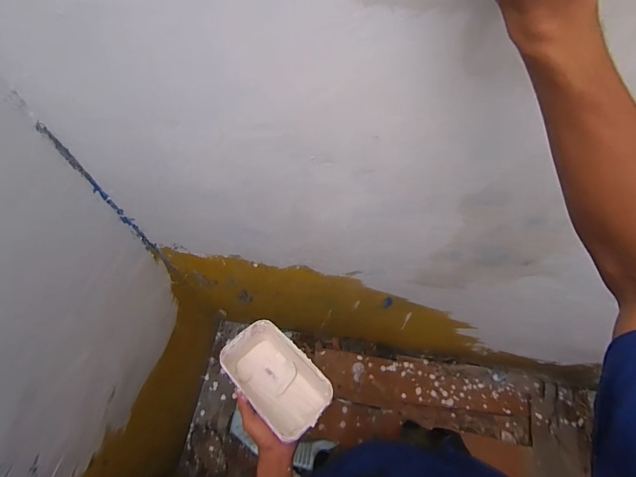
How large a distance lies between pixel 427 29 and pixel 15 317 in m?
0.802

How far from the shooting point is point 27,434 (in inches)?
24.88

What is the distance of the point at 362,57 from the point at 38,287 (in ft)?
2.341

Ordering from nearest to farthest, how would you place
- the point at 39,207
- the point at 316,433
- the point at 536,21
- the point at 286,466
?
the point at 536,21 < the point at 286,466 < the point at 39,207 < the point at 316,433

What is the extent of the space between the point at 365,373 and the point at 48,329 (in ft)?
3.795

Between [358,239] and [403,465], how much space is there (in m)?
0.440

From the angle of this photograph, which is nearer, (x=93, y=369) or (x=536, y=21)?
(x=536, y=21)

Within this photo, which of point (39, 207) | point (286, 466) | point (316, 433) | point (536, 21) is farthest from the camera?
point (316, 433)

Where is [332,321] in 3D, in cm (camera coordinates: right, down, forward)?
(6.0, 34.0, 133.8)

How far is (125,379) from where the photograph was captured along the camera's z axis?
908 millimetres

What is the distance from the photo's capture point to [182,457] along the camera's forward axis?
1.325 metres

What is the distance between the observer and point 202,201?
73.8cm

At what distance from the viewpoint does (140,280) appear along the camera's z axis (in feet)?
3.037

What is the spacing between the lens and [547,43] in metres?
0.230

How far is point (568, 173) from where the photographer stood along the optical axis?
27.8 centimetres

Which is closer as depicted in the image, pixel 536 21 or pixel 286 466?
pixel 536 21

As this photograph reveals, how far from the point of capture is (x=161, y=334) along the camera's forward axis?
1.042m

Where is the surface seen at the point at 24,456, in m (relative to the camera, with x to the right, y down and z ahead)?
(-0.570, 0.423, 0.635)

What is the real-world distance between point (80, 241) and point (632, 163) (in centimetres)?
88.5

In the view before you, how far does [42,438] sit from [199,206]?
572 millimetres

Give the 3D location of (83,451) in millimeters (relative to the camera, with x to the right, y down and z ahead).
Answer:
(-565, 513, 786)

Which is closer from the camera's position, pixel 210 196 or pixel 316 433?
pixel 210 196

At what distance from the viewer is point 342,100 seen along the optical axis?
452 mm
